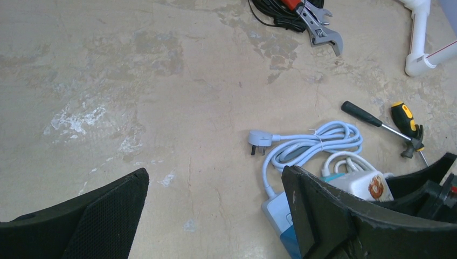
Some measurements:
Would you say the plug located at column 261, row 137 is left or right of the gripper?
Right

fingertips to the plug located at column 261, row 137, forward component along the tool axis only?
143 mm

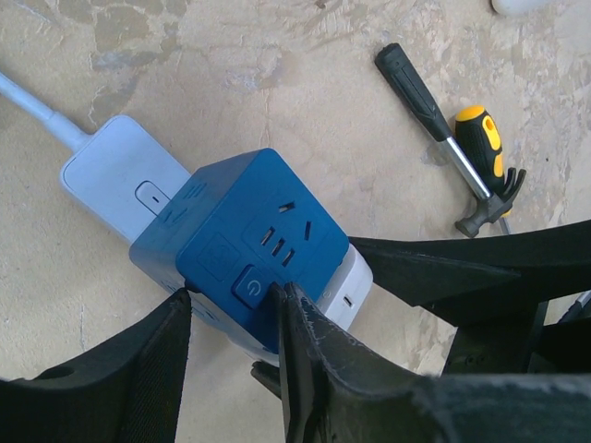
Would you say the hammer located at column 396, row 68 is left or right of the gripper?
Right

fingertips to the hammer located at column 396, row 68, forward component along the tool axis only?
183 mm

